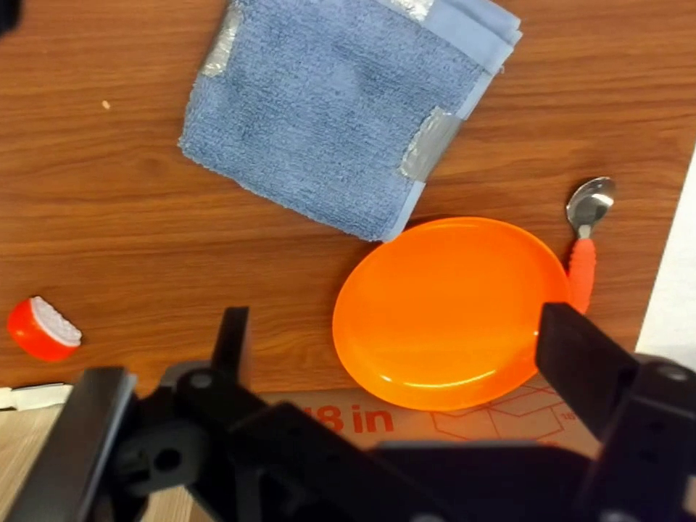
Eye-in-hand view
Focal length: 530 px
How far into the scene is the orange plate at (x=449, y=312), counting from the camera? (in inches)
17.7

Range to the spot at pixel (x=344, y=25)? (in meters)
0.323

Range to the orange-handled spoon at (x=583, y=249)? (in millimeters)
422

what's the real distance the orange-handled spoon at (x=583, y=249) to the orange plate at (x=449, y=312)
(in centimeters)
11.2

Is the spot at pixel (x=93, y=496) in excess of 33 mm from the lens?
yes

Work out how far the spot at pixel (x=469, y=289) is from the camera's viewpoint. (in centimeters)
44.0

